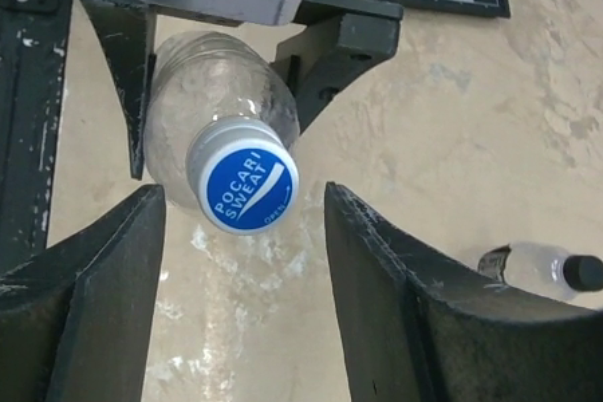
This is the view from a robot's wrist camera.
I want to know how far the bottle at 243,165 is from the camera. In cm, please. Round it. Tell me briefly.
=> 14cm, roughly.
